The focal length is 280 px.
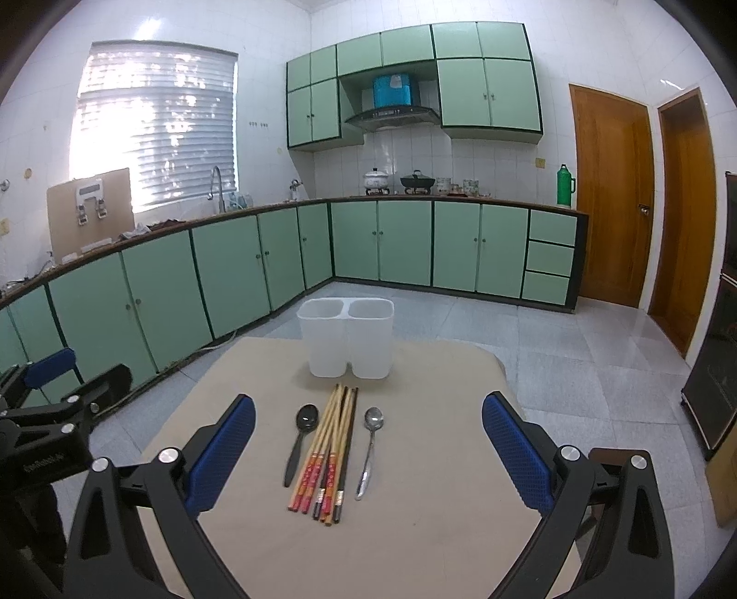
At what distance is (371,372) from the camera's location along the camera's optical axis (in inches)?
18.49

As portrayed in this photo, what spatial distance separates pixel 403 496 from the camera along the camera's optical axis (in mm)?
267

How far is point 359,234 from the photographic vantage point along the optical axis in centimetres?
236.5

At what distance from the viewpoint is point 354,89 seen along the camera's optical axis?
215.7 cm

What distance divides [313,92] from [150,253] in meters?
2.12

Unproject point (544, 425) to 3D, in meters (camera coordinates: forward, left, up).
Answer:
(0.904, -0.698, -0.443)

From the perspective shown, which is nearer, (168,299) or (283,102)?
(168,299)

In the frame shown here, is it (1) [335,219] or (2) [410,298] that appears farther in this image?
(1) [335,219]

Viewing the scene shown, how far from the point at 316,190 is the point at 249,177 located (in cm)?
97.8

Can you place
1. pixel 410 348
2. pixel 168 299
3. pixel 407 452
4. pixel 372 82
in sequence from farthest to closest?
1. pixel 372 82
2. pixel 168 299
3. pixel 410 348
4. pixel 407 452

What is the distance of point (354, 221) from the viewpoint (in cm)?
233.3

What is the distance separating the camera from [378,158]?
8.267 feet

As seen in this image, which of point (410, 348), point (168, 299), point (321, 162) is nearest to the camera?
point (410, 348)

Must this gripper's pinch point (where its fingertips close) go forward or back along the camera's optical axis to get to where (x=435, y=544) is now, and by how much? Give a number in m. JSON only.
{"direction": "forward", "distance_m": 0.077}

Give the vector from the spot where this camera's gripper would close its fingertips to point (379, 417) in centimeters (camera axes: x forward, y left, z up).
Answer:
(25.3, -1.4, -11.0)

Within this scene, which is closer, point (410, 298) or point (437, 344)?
point (437, 344)

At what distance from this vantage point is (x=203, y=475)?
0.07m

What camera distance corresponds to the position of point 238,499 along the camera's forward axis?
254 millimetres

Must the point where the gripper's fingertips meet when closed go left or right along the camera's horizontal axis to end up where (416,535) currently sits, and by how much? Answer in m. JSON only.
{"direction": "right", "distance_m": 0.047}

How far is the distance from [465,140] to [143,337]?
2.81 metres

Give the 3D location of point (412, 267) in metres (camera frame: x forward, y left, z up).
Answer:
(2.271, -0.352, 0.380)

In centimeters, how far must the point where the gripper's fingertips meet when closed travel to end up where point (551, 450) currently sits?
8.3

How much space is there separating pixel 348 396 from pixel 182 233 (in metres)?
1.36

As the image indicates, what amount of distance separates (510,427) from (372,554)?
229 millimetres

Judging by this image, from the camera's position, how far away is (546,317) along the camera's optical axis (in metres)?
1.76

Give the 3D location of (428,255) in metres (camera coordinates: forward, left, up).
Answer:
(2.165, -0.470, 0.458)

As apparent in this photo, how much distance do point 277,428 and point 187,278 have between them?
1.32m
